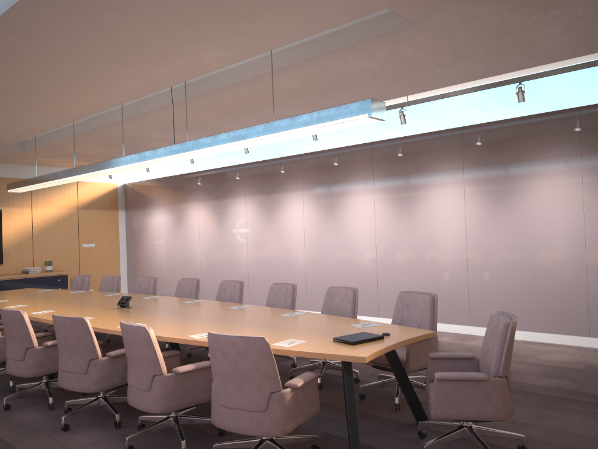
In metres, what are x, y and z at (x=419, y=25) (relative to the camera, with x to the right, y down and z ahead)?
(0.91, -1.49, 3.89)

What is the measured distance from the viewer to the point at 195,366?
3.82 meters

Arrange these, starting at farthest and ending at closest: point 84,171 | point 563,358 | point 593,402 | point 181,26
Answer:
1. point 84,171
2. point 563,358
3. point 593,402
4. point 181,26

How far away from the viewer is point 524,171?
702 centimetres

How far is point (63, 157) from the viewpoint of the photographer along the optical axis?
942cm

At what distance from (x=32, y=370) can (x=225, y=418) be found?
2.49 metres

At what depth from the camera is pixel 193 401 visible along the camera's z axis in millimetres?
3819

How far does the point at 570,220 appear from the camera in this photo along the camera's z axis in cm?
665

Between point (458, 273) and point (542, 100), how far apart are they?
268 centimetres

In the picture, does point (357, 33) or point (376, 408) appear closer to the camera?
point (357, 33)

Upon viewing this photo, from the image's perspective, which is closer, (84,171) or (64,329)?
(64,329)

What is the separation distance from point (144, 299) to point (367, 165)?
4.15m

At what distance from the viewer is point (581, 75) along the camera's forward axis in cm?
684

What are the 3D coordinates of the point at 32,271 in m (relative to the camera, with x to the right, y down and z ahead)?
(-5.84, 1.03, 11.37)

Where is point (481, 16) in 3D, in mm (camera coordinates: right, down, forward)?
(1328, -1511, 3770)

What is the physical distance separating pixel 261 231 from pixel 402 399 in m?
6.00

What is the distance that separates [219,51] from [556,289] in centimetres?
525

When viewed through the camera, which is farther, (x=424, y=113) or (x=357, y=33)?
(x=424, y=113)

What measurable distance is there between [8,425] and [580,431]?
4.67m

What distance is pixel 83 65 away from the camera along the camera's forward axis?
450 centimetres

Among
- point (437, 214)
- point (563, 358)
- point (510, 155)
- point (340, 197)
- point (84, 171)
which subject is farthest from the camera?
point (340, 197)

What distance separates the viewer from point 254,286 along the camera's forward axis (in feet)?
34.5

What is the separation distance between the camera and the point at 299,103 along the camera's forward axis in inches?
240
